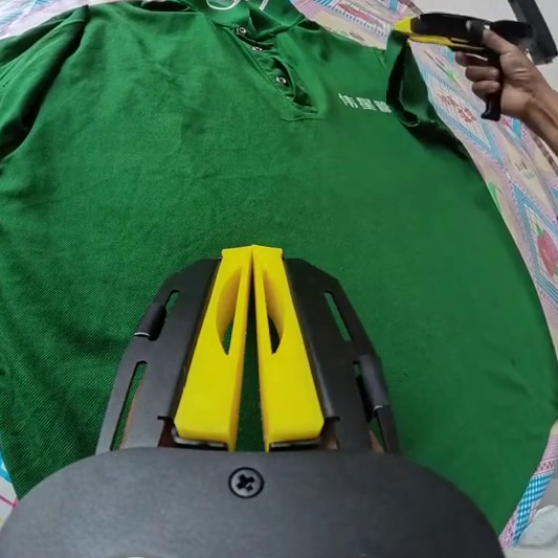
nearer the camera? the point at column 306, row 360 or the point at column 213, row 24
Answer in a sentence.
When the point at column 306, row 360 and the point at column 213, row 24 are compared by distance to the camera, the closer is the point at column 306, row 360.

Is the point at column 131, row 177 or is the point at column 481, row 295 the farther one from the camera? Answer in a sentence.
Between the point at column 131, row 177 and the point at column 481, row 295, the one lying at greater depth is the point at column 481, row 295.

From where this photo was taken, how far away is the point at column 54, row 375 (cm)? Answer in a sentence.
The camera's distance to the point at column 54, row 375 comes out to 12.2 cm.

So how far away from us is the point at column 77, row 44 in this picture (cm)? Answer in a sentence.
Seen from the camera, the point at column 77, row 44 lies at a depth of 18.9 cm.

